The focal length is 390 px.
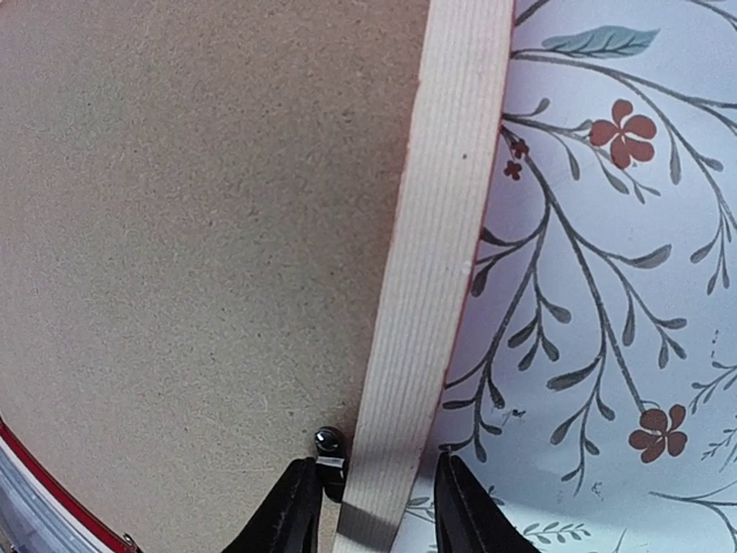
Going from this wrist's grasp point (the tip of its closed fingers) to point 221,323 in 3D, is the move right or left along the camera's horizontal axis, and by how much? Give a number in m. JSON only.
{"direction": "left", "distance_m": 0.046}

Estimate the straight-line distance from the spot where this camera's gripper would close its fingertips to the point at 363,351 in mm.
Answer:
33

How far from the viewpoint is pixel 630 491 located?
8.2 cm

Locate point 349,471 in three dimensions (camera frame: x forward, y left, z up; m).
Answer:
(0.091, 0.005, -0.050)

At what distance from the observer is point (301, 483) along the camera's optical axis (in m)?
0.082

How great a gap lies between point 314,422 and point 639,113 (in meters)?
0.116

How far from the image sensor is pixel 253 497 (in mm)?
123

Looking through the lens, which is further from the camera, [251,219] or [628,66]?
[251,219]

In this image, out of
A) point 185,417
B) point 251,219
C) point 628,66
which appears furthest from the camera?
point 185,417

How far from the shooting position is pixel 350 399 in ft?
0.336

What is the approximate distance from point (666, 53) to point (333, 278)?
0.100 metres

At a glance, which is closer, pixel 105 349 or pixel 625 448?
pixel 625 448

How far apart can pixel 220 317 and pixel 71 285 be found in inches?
3.52

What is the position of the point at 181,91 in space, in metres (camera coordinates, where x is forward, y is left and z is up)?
(0.103, 0.058, 0.056)

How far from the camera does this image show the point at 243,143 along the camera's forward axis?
0.326 feet

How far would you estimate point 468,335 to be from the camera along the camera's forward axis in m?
0.090

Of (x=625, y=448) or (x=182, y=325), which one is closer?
(x=625, y=448)

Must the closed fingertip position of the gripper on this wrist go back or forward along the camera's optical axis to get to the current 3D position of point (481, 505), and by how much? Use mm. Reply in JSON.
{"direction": "back", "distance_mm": 26}

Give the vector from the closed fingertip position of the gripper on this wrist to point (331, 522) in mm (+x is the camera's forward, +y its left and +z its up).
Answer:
(20, 15, -31)

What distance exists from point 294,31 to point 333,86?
2.1 centimetres

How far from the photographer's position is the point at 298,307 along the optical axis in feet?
0.335

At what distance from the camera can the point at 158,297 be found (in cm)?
11.9

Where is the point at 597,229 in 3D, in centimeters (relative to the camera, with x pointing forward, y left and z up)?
(7.7, -5.0, 1.0)

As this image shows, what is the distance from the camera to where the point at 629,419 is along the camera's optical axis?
8.0 centimetres

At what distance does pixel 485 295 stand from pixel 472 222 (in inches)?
0.86

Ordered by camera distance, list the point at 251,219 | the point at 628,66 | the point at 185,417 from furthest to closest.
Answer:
the point at 185,417, the point at 251,219, the point at 628,66

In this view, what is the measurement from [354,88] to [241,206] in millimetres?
44
